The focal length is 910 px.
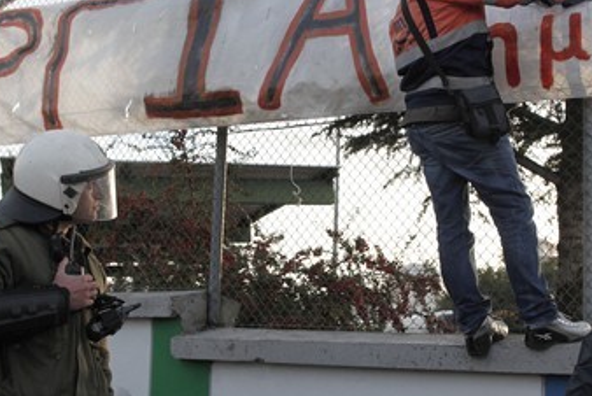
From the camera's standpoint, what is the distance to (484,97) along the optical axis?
3734mm

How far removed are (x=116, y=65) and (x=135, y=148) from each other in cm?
74

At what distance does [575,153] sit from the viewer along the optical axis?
5.70 m

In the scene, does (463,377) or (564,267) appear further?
(564,267)

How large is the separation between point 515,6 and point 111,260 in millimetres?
3923

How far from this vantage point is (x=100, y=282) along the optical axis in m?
3.49

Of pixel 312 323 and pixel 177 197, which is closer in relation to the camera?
pixel 312 323

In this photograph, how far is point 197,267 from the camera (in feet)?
20.0

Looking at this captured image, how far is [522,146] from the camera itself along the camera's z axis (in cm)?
713

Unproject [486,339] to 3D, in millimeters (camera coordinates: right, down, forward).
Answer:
(786, 583, 3716)

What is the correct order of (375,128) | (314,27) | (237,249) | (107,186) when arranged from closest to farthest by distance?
(107,186), (314,27), (237,249), (375,128)

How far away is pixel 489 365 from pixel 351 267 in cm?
233

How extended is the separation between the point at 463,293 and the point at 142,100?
8.19 feet

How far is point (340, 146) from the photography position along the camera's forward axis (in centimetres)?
520

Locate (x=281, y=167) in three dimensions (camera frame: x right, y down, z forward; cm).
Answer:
(-9, -18, 547)

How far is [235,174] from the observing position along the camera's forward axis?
20.2ft

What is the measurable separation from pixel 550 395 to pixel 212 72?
2.63 meters

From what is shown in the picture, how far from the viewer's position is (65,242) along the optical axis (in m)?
3.40

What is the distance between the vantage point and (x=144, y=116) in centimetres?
545

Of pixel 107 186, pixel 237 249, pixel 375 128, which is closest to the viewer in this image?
pixel 107 186

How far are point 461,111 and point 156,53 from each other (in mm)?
2333

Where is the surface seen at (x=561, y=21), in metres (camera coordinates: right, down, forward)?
(1.18, -0.78, 4.00)

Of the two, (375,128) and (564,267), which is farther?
(375,128)
